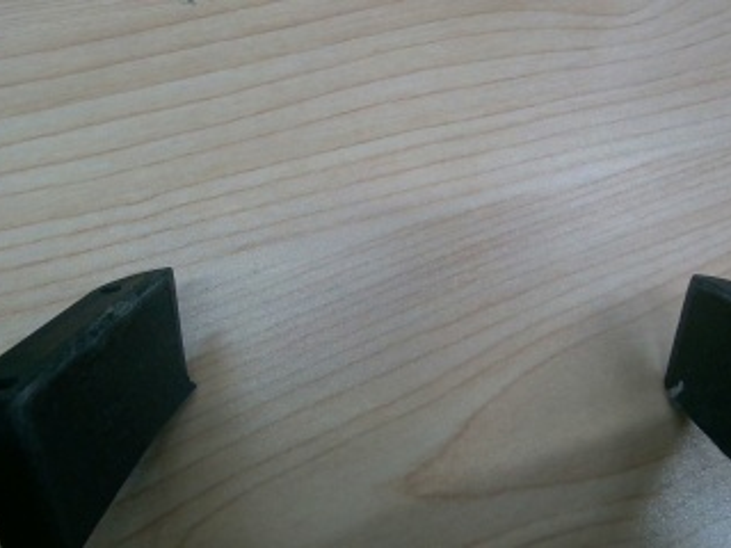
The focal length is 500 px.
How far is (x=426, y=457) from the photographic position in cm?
9.5

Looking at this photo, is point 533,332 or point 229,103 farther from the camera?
point 229,103

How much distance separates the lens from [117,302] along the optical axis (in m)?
0.073

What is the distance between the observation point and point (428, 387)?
0.100 m

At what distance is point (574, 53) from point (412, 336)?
0.095 metres

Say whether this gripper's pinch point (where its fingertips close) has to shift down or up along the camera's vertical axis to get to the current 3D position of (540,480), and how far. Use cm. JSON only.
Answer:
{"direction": "down", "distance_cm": 3.2}

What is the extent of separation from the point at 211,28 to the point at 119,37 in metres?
0.026

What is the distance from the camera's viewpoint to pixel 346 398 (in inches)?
3.93

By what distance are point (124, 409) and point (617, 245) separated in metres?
0.104

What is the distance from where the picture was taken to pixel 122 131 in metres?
0.129

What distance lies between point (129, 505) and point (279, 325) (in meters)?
0.043

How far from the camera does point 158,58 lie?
140mm

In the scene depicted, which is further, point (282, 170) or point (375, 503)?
point (282, 170)

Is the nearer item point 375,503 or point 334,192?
point 375,503

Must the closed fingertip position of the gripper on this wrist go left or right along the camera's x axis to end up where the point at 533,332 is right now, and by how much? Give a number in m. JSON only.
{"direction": "right", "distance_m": 0.023}

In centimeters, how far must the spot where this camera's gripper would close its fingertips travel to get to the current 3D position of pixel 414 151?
4.0

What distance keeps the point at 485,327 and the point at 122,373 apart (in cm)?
6.9

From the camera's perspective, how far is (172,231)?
117mm

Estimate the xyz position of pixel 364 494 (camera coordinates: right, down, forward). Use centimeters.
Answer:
(0.0, 4.1, 9.3)

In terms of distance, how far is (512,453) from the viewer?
95mm

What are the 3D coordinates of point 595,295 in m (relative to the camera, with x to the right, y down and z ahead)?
(0.050, 0.005, 0.107)

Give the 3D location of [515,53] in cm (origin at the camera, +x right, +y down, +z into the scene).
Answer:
(4.2, -6.2, 13.7)

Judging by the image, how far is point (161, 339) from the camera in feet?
0.260

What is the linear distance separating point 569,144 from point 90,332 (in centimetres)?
11.3

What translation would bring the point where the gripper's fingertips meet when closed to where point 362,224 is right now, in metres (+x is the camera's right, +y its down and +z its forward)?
(-0.014, -0.019, 0.003)
